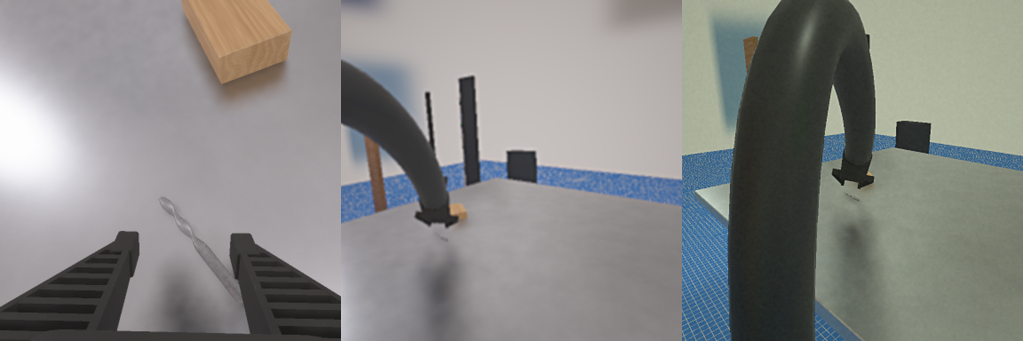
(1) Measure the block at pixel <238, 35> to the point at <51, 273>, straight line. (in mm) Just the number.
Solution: 205
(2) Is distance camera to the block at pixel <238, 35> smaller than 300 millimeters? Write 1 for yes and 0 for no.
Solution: 1
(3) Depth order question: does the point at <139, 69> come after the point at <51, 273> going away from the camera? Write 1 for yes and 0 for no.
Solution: 1
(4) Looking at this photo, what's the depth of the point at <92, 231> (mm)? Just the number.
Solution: 188
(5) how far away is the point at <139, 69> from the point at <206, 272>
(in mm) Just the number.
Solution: 177
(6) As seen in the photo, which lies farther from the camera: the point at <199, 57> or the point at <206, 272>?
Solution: point at <199, 57>
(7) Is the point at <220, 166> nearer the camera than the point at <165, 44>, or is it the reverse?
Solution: point at <220, 166>
